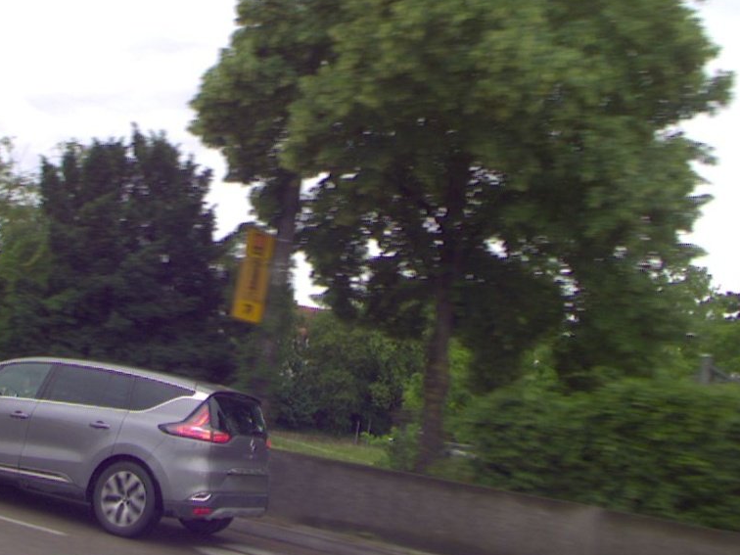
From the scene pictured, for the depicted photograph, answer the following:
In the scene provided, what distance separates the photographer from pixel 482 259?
1540cm

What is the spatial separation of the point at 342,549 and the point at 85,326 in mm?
6503

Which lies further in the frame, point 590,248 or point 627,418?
point 590,248

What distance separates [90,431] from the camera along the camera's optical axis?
30.6 ft

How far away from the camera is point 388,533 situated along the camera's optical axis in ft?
37.6

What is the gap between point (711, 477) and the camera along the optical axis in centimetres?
1136

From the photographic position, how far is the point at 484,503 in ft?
37.0

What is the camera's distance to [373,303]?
1812 cm

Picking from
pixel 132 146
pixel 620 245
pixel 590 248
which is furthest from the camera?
pixel 132 146

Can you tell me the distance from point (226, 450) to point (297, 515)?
136 centimetres

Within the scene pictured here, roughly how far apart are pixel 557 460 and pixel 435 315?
3.89 meters

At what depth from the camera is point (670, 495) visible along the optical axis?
1125 cm

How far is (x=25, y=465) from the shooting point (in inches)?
373

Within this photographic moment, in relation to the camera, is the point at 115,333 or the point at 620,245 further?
the point at 115,333

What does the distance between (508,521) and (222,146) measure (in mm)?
7786

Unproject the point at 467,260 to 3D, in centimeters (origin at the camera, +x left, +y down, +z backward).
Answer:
(-141, -23, -1541)

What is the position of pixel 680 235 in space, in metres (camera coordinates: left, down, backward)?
(-4.50, -0.56, -15.77)

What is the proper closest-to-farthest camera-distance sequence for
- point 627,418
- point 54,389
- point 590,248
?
1. point 54,389
2. point 627,418
3. point 590,248

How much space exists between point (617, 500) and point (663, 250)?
156 inches

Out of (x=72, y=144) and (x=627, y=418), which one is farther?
(x=72, y=144)

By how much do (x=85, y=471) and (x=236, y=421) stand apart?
5.41ft

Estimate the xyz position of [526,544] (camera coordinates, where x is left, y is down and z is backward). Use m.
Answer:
(-1.67, 2.84, -11.02)

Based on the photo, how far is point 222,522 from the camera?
885 cm
